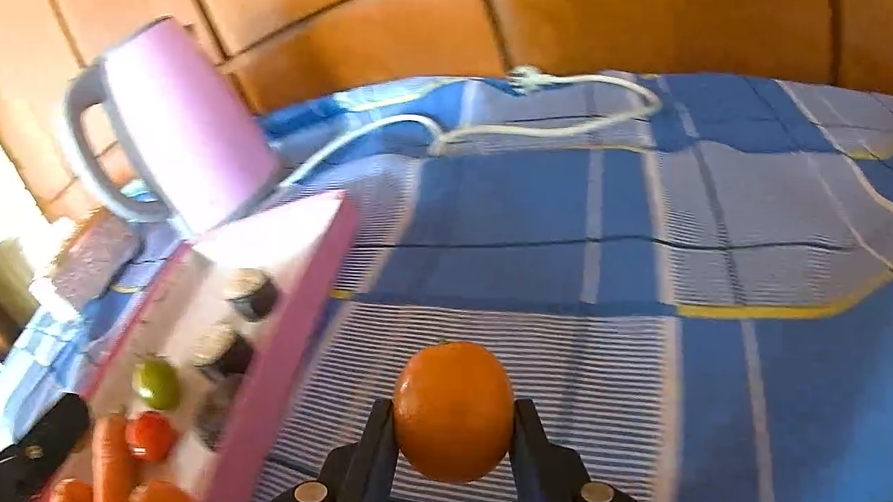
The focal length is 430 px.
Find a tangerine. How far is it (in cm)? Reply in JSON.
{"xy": [452, 399], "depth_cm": 10.5}
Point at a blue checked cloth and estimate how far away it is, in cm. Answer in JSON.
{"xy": [754, 295], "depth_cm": 17.3}
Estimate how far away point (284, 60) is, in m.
0.49
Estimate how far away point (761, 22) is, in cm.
29.4
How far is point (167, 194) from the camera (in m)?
0.36
